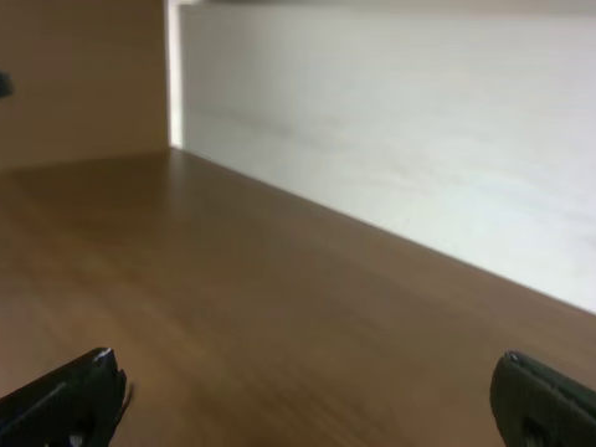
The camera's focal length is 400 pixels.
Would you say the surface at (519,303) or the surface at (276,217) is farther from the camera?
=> The surface at (276,217) is more distant.
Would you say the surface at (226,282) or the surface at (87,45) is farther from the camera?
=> The surface at (87,45) is more distant.
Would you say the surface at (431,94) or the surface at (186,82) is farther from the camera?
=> The surface at (186,82) is more distant.
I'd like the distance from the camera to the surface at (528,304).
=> Roughly 54.6 cm.
